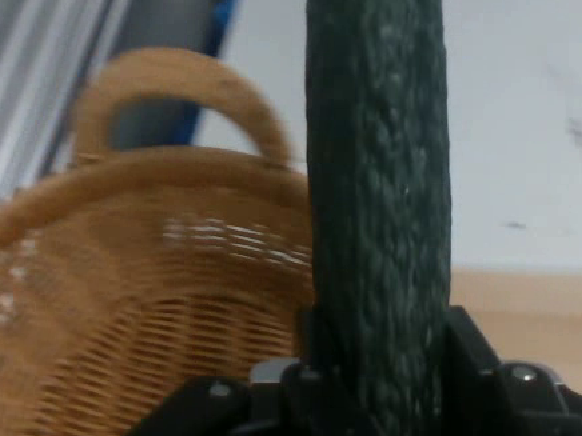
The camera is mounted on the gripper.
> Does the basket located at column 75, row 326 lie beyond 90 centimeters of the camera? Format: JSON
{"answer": false}
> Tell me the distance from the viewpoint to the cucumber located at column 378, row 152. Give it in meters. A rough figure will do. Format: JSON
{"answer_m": 0.15}
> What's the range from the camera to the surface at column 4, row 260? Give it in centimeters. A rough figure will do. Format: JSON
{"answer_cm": 36}
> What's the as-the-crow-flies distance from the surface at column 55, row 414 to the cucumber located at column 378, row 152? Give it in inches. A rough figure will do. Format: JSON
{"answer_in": 11}
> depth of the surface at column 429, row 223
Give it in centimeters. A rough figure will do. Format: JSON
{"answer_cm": 15}
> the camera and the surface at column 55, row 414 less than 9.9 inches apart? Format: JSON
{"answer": false}
